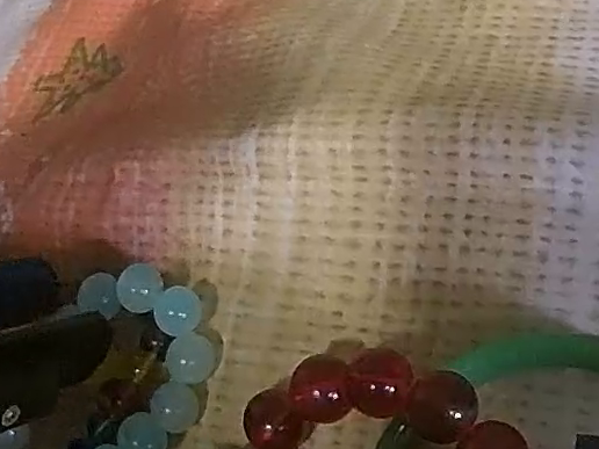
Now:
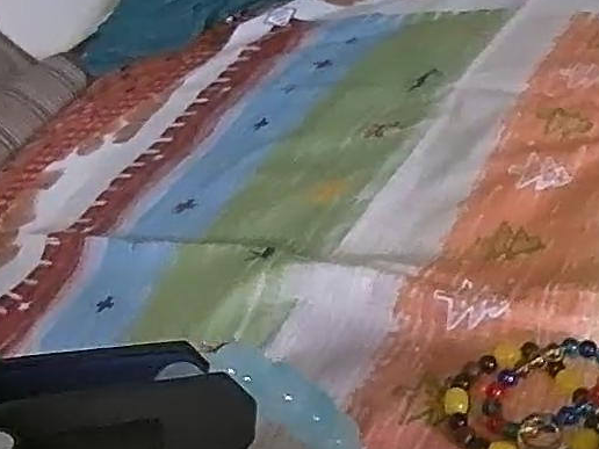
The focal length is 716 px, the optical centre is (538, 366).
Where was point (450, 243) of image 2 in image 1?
[2, 100]
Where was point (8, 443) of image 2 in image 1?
on the gripper
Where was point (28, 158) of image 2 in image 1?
out of view
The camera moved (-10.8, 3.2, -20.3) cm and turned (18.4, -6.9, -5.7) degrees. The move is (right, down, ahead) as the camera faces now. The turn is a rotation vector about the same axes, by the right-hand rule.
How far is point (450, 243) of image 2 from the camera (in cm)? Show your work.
In image 1: (2, 100)
Lens distortion: too large to triangulate
Depth by eye ≈ 44.0 cm
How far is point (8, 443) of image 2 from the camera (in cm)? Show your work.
In image 1: it moves with the camera, so can't triangulate
Depth by eye ≈ 7.4 cm
